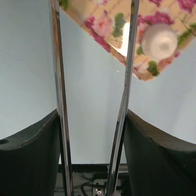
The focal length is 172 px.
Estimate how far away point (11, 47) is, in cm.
28.0
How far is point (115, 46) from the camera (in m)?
0.283
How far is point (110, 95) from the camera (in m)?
0.322
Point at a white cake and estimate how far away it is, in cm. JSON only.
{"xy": [159, 40], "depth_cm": 25.5}
